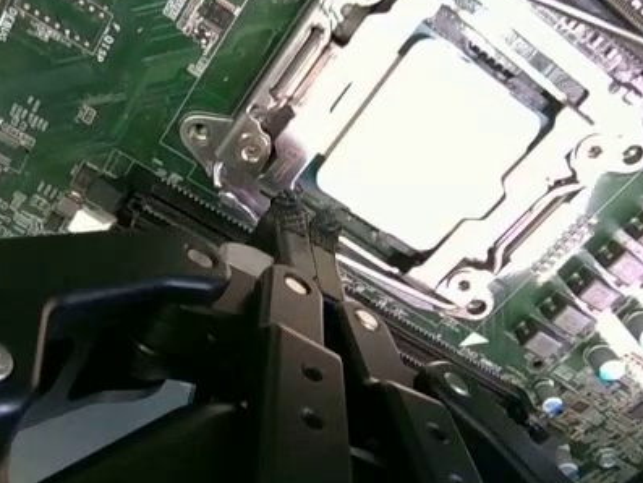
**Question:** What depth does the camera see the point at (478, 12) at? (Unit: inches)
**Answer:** Maybe 5.9 in.

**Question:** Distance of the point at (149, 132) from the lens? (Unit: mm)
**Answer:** Depth: 158 mm.

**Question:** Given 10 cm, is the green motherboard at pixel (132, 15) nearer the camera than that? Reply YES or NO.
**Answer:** NO

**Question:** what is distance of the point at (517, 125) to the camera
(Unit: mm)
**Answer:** It's 157 mm away.

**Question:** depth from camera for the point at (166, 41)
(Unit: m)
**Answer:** It's about 0.148 m away.

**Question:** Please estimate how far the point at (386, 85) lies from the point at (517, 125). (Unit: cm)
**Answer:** Roughly 3.3 cm in a straight line.

